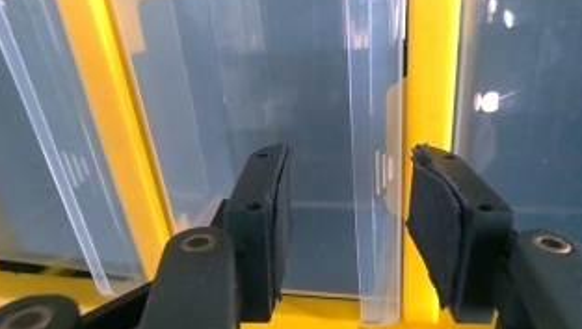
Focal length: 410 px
(1) I'd like to know which is nearer the camera: the point at column 274, row 238 or the point at column 237, row 131.
Solution: The point at column 274, row 238
(2) What's the range from the camera to the point at column 168, row 129, in mm?
Solution: 130 mm
(3) Pick the nearer of the point at column 39, row 23 and the point at column 80, row 229.
Solution: The point at column 39, row 23
(4) Say whether the point at column 112, row 151 is located less than 200 mm from the camera that shot this.
Solution: Yep
